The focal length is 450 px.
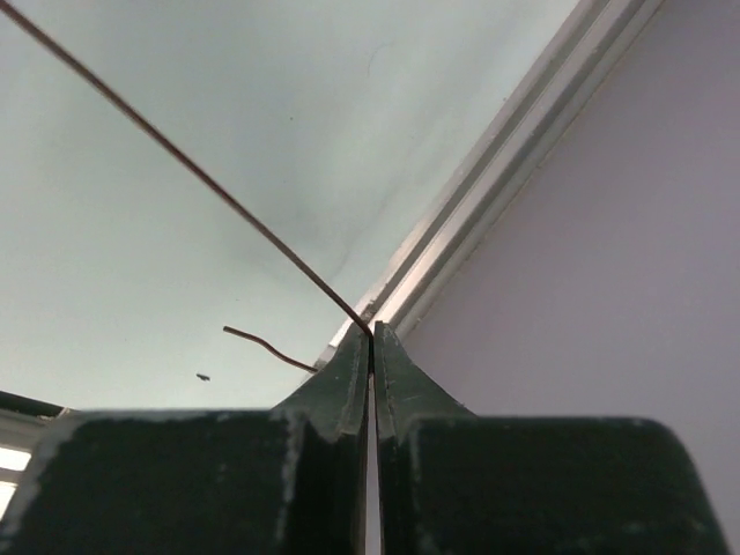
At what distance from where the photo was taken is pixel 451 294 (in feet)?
0.871

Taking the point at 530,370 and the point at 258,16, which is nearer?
the point at 258,16

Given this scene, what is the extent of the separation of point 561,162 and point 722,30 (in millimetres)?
87

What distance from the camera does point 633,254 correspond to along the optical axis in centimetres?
19.5

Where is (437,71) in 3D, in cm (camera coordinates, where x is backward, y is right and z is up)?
(-18.3, 2.5, 8.5)

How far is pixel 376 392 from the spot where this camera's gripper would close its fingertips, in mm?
60

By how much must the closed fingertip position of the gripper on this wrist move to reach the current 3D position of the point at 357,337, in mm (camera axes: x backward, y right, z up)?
(22, -4, 1)

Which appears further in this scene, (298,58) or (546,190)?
(546,190)

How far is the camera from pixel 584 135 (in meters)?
0.239

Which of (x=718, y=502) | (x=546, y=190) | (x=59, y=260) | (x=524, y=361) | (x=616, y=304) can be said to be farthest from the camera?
(x=546, y=190)

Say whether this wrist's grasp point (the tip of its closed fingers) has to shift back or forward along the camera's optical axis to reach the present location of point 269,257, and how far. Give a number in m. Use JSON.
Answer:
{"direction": "forward", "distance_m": 0.043}

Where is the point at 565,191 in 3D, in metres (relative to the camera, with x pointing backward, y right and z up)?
(-0.235, 0.100, 0.047)

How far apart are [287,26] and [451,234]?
133 millimetres

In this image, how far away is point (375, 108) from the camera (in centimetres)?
18.0

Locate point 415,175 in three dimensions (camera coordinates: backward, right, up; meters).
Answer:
(-0.200, 0.018, 0.047)

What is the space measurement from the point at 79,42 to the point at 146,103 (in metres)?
0.024

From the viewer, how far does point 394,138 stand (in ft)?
0.619

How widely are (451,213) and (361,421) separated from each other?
181mm

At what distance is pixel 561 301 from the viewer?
0.693 ft

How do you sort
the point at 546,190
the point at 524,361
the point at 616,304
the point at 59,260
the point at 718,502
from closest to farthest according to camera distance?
the point at 718,502 → the point at 59,260 → the point at 616,304 → the point at 524,361 → the point at 546,190

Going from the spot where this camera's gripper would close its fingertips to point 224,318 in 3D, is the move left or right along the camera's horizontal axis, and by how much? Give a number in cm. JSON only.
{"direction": "left", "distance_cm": 6.5}

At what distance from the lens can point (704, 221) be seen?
0.178 meters

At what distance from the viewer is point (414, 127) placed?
19.0cm

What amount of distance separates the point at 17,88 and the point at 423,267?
7.26 inches

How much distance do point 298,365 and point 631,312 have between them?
0.494ft

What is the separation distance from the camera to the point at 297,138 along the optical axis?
175 millimetres

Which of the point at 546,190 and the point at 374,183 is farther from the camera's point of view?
the point at 546,190
